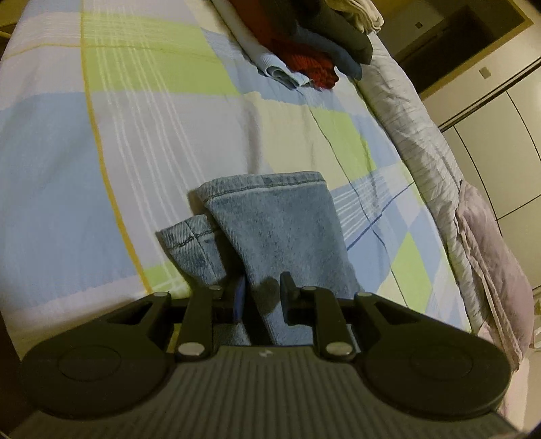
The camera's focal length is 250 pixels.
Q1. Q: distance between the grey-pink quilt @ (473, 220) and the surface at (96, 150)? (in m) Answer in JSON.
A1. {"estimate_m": 0.838}

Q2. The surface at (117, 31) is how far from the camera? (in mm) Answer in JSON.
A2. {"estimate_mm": 169}

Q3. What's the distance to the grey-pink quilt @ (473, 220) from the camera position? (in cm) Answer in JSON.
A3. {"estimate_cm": 58.2}

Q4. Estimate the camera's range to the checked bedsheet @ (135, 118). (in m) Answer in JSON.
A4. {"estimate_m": 0.162}

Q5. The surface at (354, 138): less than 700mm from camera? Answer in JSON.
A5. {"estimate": true}

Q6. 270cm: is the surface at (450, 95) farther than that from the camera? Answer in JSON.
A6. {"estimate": false}

